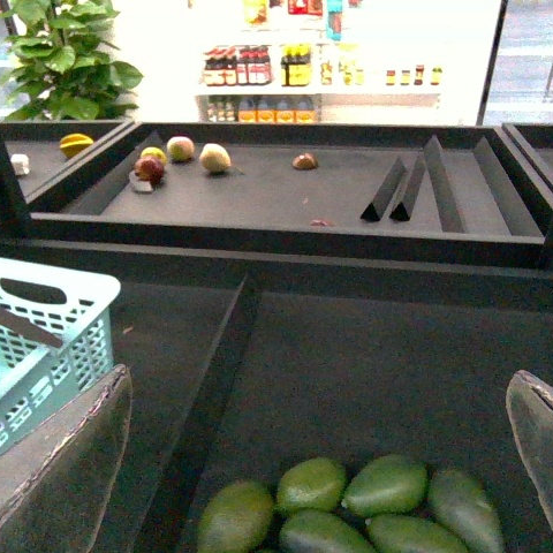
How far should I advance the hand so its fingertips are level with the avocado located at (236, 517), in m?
0.202 meters.
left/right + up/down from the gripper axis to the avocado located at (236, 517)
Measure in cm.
5.4 centimeters left and 36.4 centimeters down.
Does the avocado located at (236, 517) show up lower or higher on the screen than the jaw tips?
Lower.
